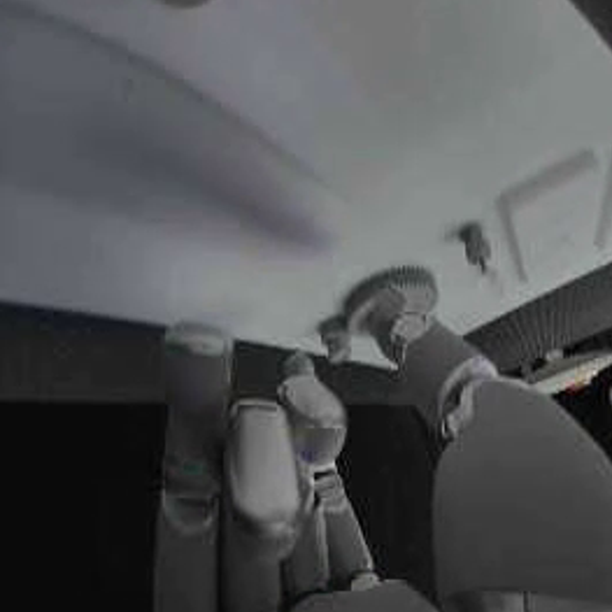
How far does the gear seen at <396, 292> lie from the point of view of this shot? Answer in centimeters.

17.1

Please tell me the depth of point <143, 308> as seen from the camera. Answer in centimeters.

15.2

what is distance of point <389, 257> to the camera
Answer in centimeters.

16.2

